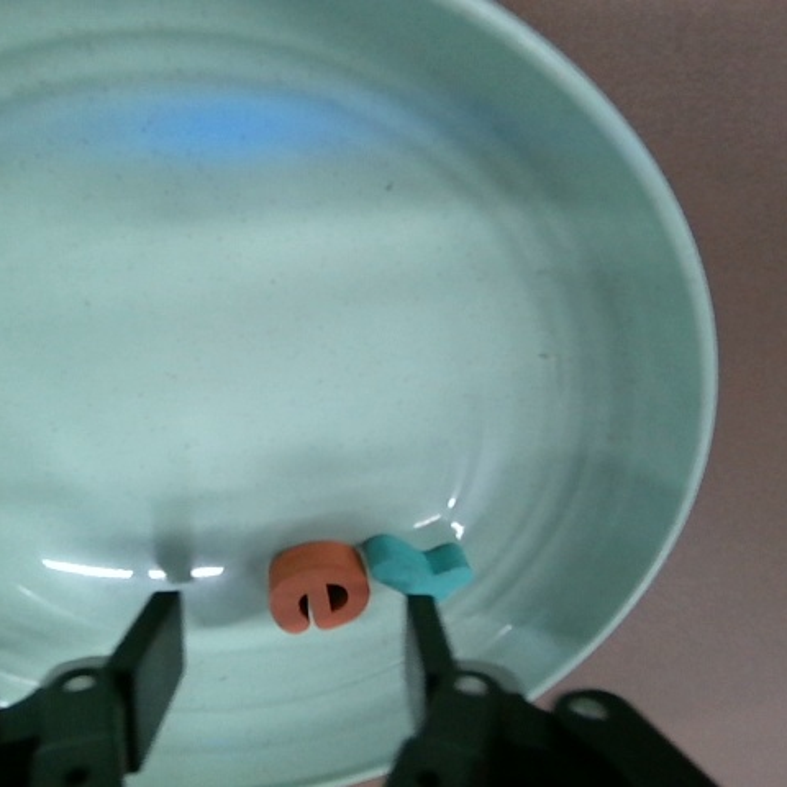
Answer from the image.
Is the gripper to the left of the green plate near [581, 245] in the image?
yep

